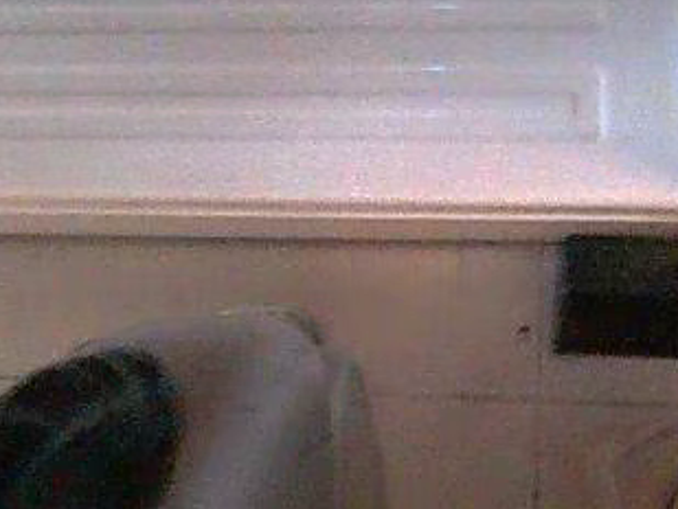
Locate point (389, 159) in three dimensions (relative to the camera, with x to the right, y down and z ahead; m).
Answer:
(0.025, -0.045, 0.423)

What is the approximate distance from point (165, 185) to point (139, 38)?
0.07 metres

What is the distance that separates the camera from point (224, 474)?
11.2cm

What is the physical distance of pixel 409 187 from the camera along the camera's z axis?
0.42 metres

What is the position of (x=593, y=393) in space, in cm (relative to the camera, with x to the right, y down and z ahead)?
(14.7, 8.0, 49.8)

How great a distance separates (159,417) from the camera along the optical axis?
0.313 feet

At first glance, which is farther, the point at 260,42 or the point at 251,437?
the point at 260,42

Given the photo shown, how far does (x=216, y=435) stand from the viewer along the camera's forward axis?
12.0 centimetres

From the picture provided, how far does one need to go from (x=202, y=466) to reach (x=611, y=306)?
1.333ft

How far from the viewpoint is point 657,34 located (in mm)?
405

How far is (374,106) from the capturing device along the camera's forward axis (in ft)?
1.40

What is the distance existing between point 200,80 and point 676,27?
8.89 inches

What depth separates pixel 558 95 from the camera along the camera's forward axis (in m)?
0.41

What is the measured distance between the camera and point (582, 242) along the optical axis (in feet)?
1.54

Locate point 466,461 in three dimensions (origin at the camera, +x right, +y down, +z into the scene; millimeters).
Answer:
(75, 121, 508)

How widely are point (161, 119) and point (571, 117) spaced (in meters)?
0.20

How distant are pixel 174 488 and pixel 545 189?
13.07 inches

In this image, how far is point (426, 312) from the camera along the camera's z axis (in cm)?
52.1

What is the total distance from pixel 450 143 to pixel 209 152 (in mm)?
117
